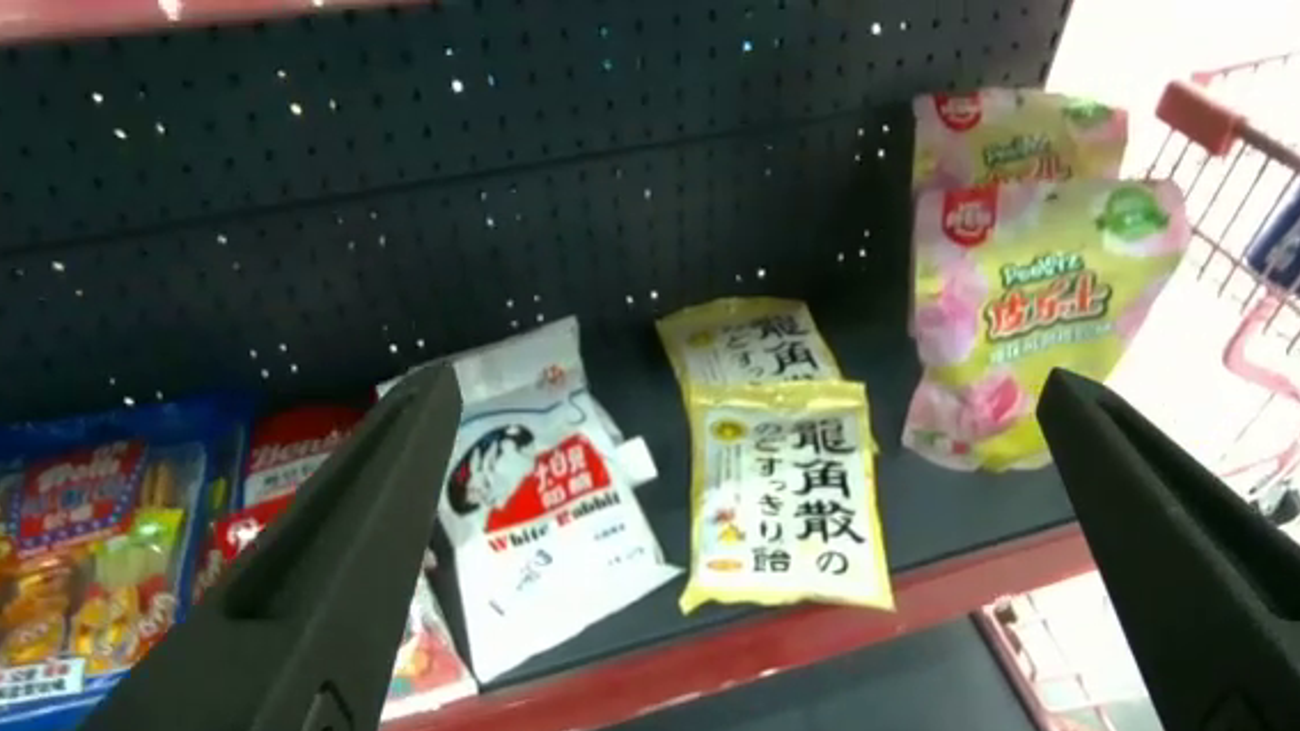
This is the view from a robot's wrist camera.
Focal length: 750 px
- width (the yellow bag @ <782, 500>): 0.123 m.
